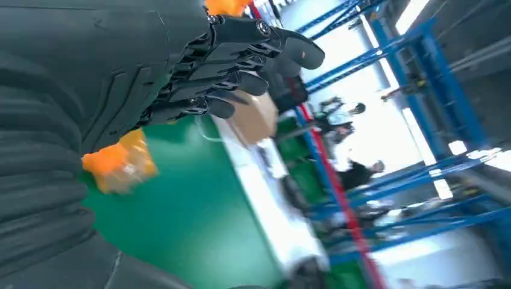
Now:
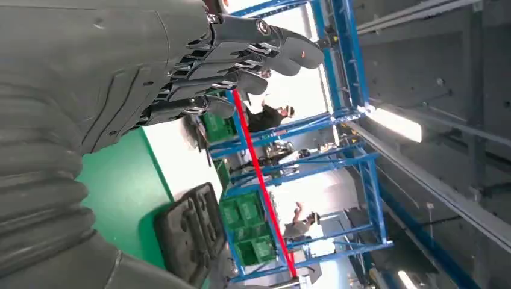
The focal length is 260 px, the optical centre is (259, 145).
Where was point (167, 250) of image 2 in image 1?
out of view
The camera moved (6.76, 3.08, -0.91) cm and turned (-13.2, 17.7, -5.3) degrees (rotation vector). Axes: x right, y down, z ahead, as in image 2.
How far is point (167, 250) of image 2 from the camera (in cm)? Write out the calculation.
Match in image 1: out of view, so can't triangulate
Depth ≈ 67.4 cm
